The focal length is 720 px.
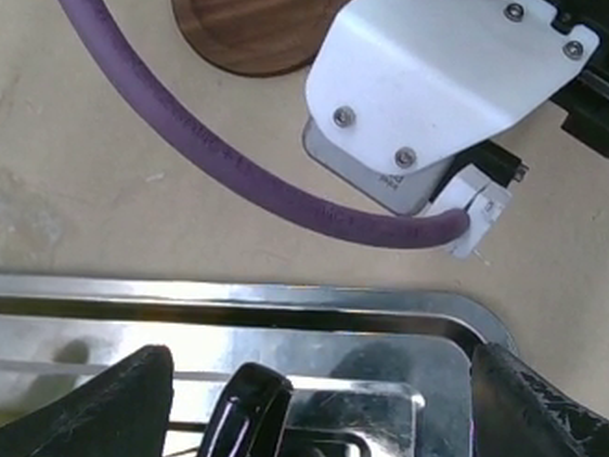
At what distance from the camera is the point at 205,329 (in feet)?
1.093

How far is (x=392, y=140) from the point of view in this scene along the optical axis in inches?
7.51

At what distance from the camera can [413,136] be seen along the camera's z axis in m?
0.188

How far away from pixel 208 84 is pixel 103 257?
3.77 inches

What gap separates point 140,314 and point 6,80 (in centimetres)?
13.6

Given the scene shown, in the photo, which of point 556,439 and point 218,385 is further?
point 218,385

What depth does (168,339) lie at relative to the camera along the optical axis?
336 mm

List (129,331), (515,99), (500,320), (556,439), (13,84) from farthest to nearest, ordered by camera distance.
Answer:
(13,84) > (129,331) > (500,320) > (515,99) > (556,439)

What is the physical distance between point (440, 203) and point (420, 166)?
0.011 meters

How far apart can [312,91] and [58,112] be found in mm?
205

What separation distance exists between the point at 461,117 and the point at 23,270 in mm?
249

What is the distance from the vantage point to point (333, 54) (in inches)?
7.55

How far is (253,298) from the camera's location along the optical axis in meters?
0.322

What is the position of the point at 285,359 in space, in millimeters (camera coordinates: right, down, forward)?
(-8, 59, 325)

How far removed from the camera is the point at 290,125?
339mm

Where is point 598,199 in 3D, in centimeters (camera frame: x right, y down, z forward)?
(13.0, -1.3, 31.0)

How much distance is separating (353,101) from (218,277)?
16.3cm

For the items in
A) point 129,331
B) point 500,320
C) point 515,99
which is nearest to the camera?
point 515,99

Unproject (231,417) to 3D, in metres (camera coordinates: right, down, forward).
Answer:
(-0.023, 0.059, 0.227)

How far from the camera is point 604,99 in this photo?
0.212 meters

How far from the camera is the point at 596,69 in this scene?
20.6cm

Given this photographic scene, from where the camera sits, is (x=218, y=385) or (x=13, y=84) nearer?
(x=218, y=385)

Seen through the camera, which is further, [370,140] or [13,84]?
[13,84]
